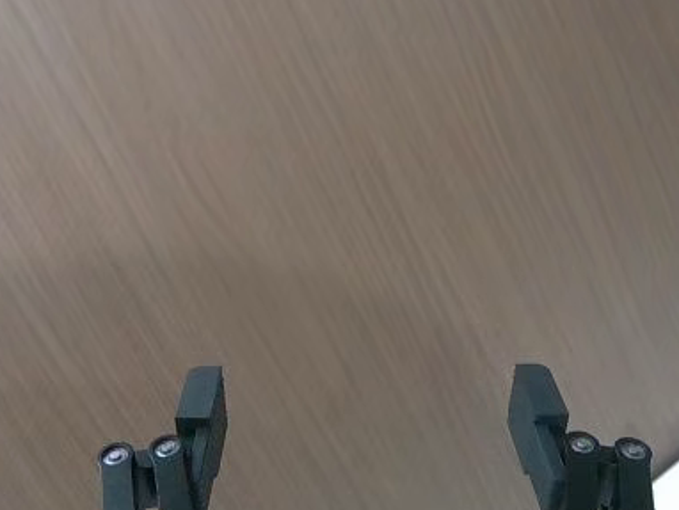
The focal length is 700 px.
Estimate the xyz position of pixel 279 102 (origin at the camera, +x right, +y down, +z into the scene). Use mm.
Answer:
(-35, -90, 408)

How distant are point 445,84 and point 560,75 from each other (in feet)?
0.289

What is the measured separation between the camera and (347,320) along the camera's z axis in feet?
1.406

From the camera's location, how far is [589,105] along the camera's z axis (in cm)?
47.7

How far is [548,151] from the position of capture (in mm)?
468

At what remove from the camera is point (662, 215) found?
0.503 m

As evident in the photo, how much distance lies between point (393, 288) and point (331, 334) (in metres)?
0.049

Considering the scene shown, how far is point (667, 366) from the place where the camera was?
0.511 meters

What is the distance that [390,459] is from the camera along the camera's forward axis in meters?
0.442

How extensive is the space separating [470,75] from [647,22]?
0.494 ft

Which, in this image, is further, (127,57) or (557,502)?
(127,57)

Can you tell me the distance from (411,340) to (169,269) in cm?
15.6

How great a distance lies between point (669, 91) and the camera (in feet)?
1.637

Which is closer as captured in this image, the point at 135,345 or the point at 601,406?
the point at 135,345

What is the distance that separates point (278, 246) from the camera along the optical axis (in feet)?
1.351

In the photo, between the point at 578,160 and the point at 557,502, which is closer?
the point at 557,502

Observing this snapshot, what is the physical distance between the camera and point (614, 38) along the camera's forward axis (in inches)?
18.95

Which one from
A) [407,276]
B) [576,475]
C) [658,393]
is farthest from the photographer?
[658,393]

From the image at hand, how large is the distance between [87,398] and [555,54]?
0.364m

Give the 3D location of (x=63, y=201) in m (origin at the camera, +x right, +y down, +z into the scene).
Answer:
(-0.148, -0.029, 0.374)

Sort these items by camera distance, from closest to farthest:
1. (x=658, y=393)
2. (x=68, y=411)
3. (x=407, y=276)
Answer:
(x=68, y=411), (x=407, y=276), (x=658, y=393)

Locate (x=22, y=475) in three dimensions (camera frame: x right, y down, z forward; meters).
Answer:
(-0.169, 0.118, 0.374)

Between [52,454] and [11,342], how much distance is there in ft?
0.212
